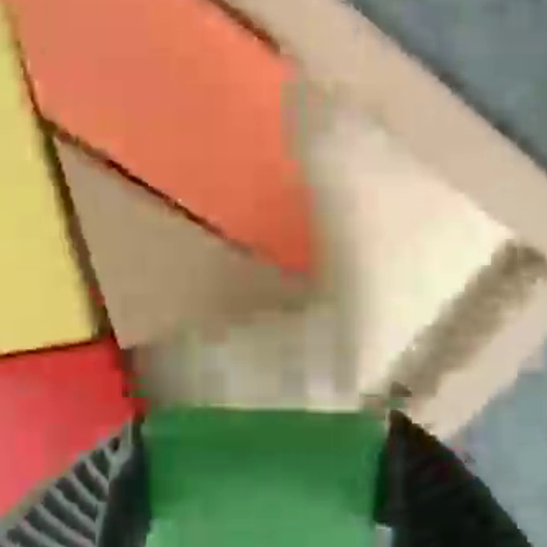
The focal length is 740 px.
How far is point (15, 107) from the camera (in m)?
0.11
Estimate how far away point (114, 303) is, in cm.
12.0
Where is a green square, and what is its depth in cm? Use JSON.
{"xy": [262, 493], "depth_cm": 12.0}
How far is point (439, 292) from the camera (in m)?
0.13
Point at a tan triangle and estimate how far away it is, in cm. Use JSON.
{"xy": [172, 277], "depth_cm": 11.9}
